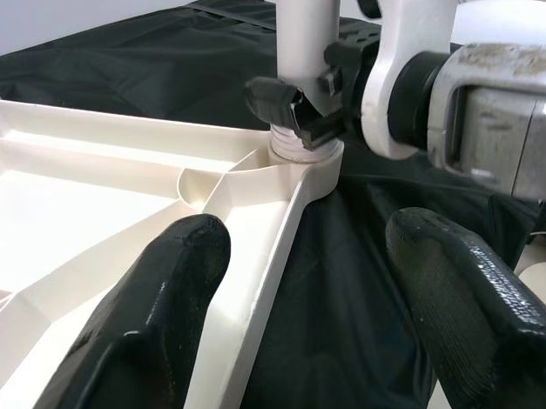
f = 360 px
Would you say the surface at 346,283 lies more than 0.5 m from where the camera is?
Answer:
no
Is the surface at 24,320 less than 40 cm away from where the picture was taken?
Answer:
yes
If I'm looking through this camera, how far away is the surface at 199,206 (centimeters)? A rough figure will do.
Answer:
It's about 25 cm away.
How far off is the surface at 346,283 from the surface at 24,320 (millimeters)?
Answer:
The distance is about 175 mm.
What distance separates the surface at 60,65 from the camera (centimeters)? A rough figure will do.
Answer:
I'd say 41 cm.
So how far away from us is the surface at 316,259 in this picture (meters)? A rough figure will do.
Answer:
The surface at 316,259 sits about 0.24 m away.
